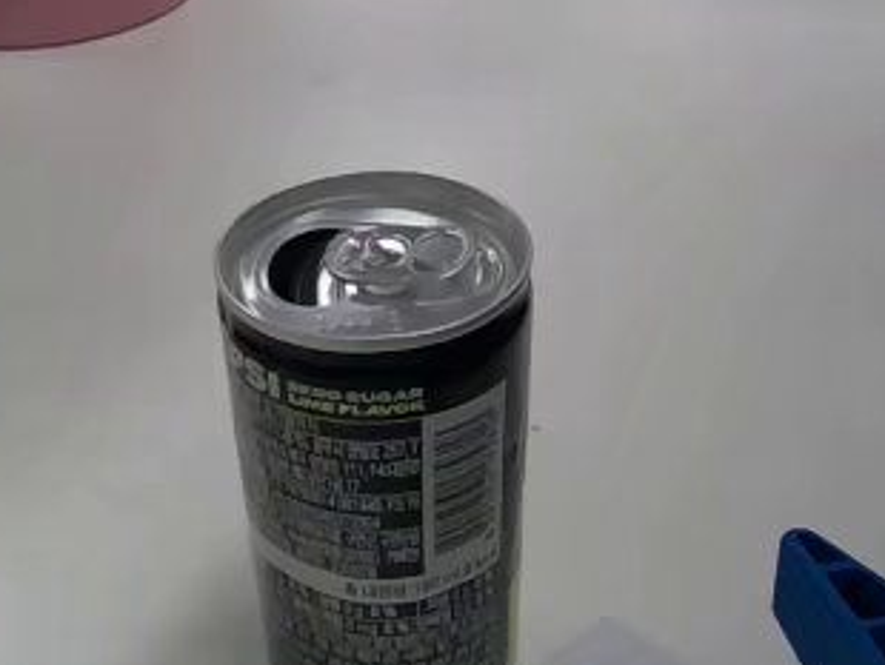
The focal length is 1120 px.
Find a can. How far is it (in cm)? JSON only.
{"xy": [378, 375], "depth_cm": 16.7}
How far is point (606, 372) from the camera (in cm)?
31.7
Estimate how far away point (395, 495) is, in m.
0.180
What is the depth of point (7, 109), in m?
0.485
